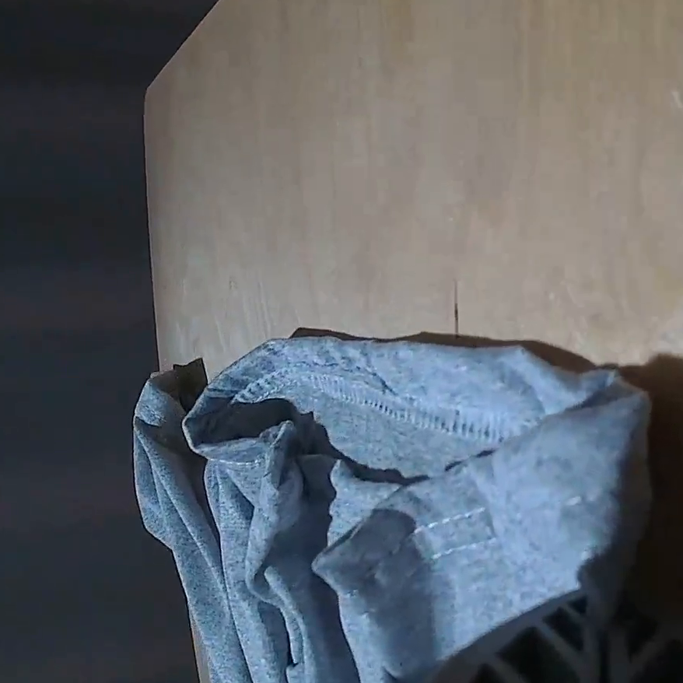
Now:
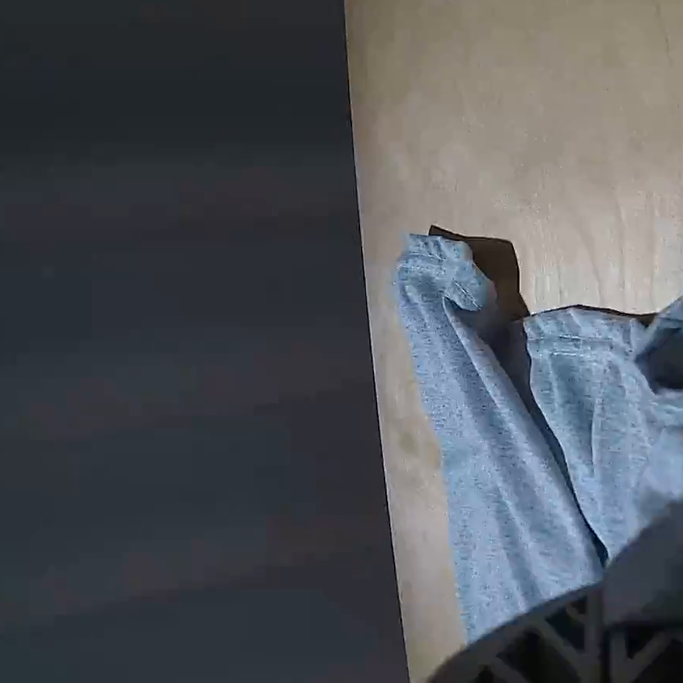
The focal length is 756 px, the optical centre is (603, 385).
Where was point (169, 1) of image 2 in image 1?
[29, 116]
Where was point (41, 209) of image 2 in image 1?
out of view
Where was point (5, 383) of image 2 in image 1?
out of view
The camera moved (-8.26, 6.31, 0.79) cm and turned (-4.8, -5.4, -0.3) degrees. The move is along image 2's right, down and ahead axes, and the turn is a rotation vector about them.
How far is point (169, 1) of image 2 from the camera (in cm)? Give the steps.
In image 1: (29, 116)
Lens distortion: too large to triangulate
Estimated depth ≈ 79.3 cm
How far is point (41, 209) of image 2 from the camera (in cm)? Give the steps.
In image 1: out of view, so can't triangulate
Estimated depth ≈ 76.4 cm
